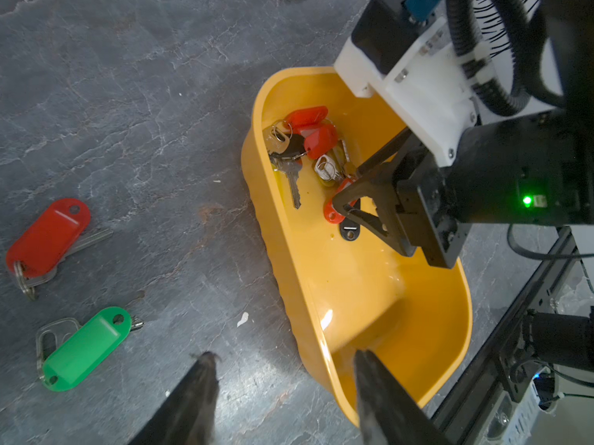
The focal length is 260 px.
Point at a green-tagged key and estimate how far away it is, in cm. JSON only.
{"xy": [79, 355], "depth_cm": 15.2}
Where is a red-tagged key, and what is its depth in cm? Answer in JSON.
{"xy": [38, 249], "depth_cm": 15.2}
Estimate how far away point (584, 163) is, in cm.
11.5
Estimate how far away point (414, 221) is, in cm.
15.9
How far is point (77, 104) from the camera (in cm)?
17.8
